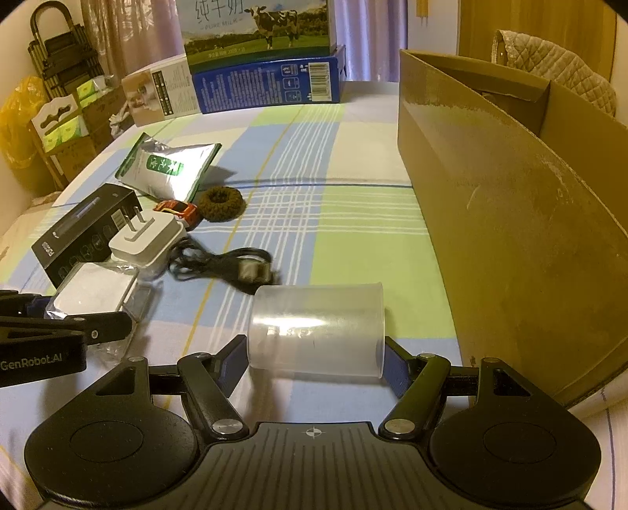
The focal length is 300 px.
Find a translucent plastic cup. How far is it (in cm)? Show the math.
Pixel: (318, 329)
Endpoints: (248, 324), (385, 332)
Apparent size = √((385 - 248)² + (332 - 324)²) = 137 px
Physical size ≈ 6.4 cm
Distance from the camera = focal length · physical size / apparent size = 300 · 6.4 / 137 = 14.0 cm
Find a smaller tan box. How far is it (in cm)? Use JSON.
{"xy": [161, 96], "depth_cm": 47.3}
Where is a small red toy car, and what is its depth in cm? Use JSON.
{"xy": [176, 207], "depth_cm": 26.0}
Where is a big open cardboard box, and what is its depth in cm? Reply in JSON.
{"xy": [510, 243], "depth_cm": 9.9}
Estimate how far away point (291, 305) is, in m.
0.140
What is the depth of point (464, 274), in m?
0.153
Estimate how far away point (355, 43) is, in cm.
107.6
